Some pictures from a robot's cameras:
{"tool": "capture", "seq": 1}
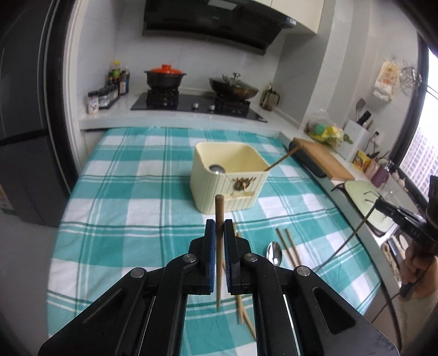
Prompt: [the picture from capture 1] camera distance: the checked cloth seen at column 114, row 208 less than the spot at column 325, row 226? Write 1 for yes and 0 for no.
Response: 1

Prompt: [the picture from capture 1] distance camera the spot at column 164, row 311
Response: Approximately 4 centimetres

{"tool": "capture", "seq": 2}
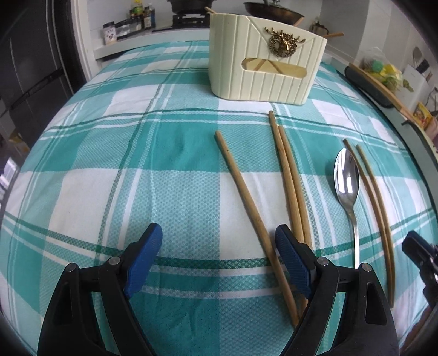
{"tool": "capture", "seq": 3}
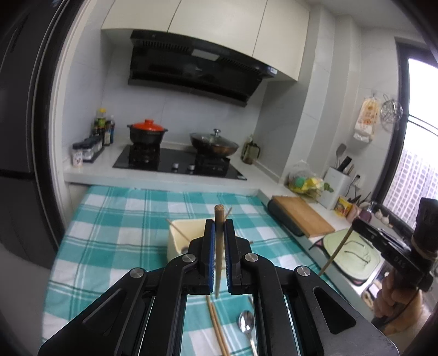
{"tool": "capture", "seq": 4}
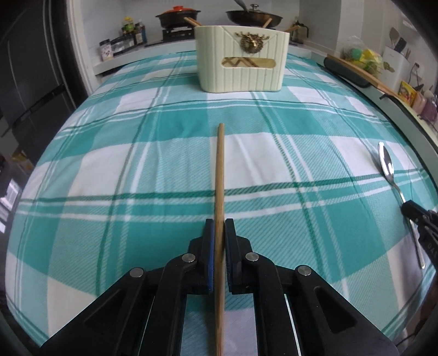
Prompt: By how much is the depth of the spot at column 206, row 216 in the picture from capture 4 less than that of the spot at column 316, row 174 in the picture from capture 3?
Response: 86 centimetres

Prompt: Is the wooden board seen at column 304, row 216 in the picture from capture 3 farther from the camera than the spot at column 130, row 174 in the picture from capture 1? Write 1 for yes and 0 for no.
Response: 1

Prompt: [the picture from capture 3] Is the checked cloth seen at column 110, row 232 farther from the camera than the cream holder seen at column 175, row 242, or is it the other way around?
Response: The checked cloth

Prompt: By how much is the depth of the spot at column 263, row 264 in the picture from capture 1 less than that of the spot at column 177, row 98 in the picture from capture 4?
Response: 18 centimetres

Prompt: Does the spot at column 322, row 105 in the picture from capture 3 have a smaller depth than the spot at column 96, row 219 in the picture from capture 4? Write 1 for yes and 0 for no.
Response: 0

